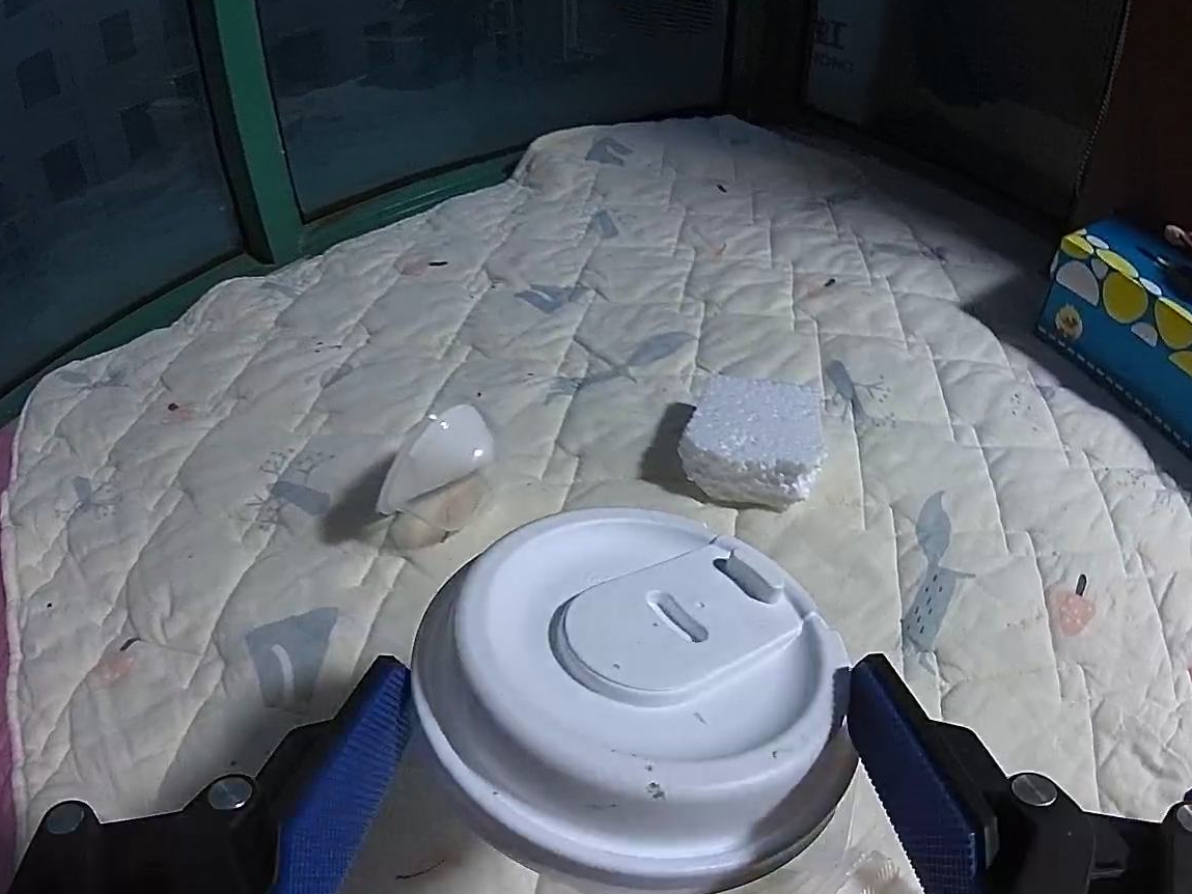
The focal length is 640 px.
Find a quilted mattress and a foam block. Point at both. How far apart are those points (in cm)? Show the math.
Quilted mattress: at (203, 573), depth ≈ 26.0 cm
Foam block: at (751, 446), depth ≈ 28.1 cm
Offset in the image plane ≈ 26.8 cm
Depth offset = 28.1 - 26.0 = 2.1 cm
Distance = sqrt(offset in the image plane^2 + depth offset^2) = sqrt(26.8^2 + 2.1^2) = 26.9 cm
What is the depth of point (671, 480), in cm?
30.2
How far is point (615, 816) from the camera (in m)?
0.092
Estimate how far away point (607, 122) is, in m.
0.647
